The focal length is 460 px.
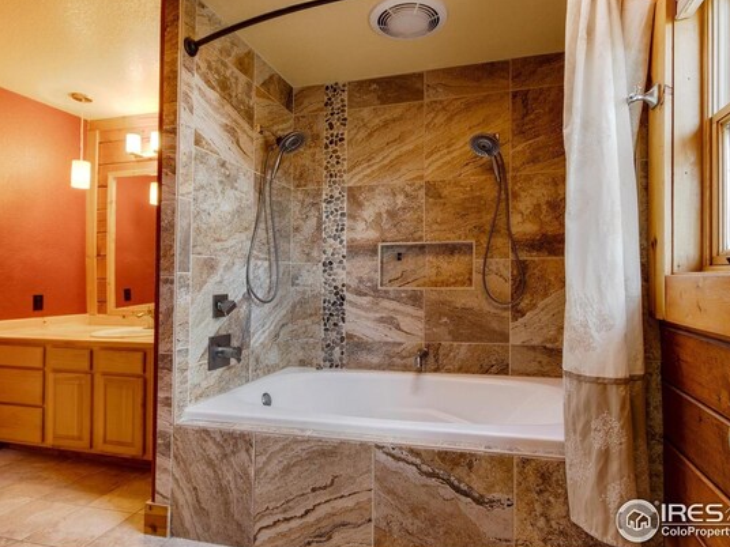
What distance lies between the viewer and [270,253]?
2.69 m

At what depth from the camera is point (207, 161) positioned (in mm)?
2126

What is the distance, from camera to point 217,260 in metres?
2.22

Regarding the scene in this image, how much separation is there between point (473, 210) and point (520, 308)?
0.61 metres

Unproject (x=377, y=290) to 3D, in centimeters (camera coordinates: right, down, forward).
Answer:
(7, 10, 280)

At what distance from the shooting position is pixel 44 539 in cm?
190

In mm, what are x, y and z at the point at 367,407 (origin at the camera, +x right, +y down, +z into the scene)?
(8, 773, 2644)

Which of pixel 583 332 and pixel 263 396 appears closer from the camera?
pixel 583 332

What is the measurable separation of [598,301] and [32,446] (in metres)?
3.39

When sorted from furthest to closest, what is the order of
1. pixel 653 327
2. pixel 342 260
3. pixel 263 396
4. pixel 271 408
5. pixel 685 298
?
1. pixel 342 260
2. pixel 263 396
3. pixel 271 408
4. pixel 653 327
5. pixel 685 298

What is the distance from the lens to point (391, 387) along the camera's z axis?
264 cm

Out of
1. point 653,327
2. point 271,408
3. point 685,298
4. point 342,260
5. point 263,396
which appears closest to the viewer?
point 685,298

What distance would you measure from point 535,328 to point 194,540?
1.94 meters

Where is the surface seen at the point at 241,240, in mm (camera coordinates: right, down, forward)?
(-662, -177, 2436)

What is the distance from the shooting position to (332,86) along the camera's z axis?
290 centimetres

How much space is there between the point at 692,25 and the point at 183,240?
1.95 metres

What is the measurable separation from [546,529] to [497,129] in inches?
77.8

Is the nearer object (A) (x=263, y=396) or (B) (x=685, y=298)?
(B) (x=685, y=298)

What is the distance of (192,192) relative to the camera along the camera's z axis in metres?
2.03

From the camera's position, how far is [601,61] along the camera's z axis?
1505mm

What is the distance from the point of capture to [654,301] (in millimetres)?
1519

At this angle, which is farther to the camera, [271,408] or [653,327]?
[271,408]

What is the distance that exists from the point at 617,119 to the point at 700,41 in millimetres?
277
